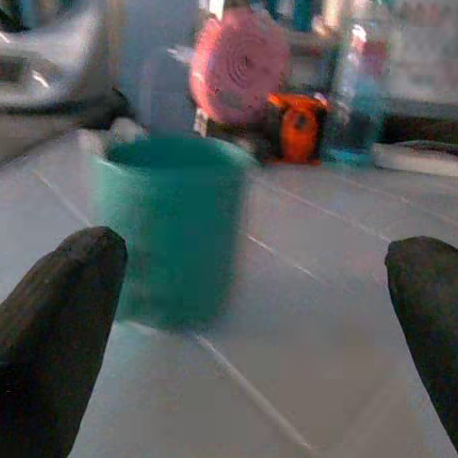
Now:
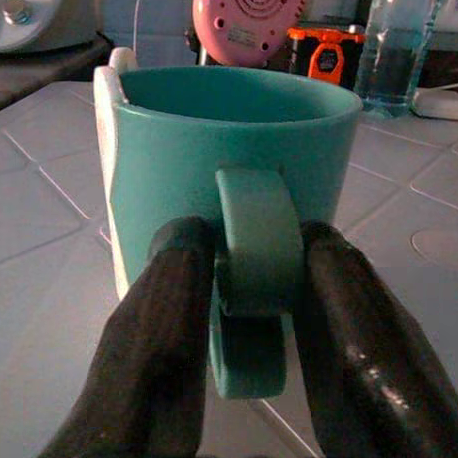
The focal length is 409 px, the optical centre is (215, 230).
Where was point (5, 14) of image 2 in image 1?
[35, 73]
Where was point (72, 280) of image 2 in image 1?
hidden
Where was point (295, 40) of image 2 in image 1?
[273, 104]
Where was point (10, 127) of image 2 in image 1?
[38, 164]
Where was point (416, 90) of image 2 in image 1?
[375, 147]
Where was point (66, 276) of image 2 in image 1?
hidden
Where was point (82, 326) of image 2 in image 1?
hidden
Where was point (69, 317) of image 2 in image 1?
hidden
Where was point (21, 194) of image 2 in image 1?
[45, 215]
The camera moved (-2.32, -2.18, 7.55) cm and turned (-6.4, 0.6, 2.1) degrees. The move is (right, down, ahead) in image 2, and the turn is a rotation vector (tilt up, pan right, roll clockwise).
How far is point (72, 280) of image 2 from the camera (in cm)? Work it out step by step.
In image 1: hidden, so can't triangulate
Depth ≈ 18.5 cm
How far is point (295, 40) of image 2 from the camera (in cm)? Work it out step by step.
In image 1: (273, 104)
Lens distortion: small
With the camera's turn undone = (273, 104) rotated by (6.4, -0.6, -2.1) degrees = (265, 50)
Parallax in x = 265 − 295 = -30 px
Pixels from centre = 265 − 215 = 50 px
Depth = (focal length × move right − pixels from centre × move ahead) ÷ parallax = (409 × (-2.32) − 50 × 7.55) ÷ (-30) = (-948.88 − 377.5) ÷ (-30) = -1326.38 ÷ (-30) = 44.2 cm
